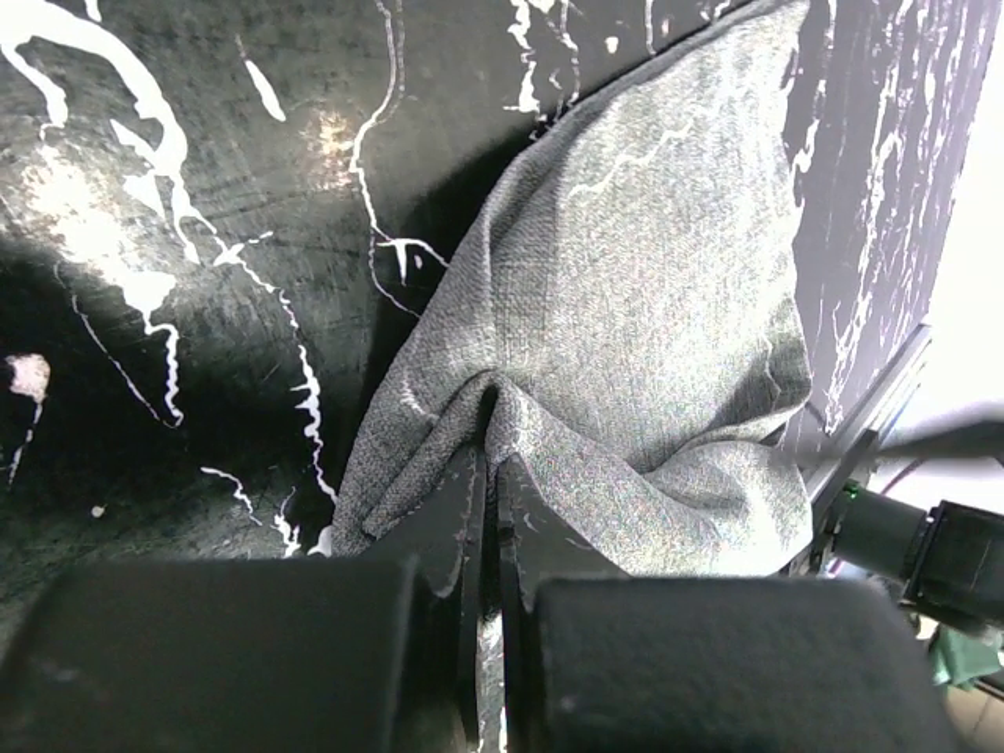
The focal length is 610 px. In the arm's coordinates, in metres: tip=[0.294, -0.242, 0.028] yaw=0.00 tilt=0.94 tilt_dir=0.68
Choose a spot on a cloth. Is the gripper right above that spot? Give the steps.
Cloth: pixel (607, 330)
Going straight down, the gripper lands at: (446, 439)
Gap right in the image ~ 0.065 m
Gap up in the image ~ 0.019 m
Image right, in the arm's axes = (cos(yaw), sin(yaw)) = (cos(0.00), sin(0.00)) = (1.000, 0.000)
Image up, in the arm's axes = (-sin(yaw), cos(yaw)) = (0.000, 1.000)
Move = gap right * image right + gap up * image up = 0.065 * (1.000, 0.000) + 0.019 * (0.000, 1.000) = (0.065, 0.019) m
New position = tip + move = (0.294, -0.242) + (0.065, 0.019) = (0.359, -0.223) m
Length of the move = sqrt(0.065**2 + 0.019**2) = 0.068 m
Lined up (within 0.02 m)? 0.068 >= 0.02, so no
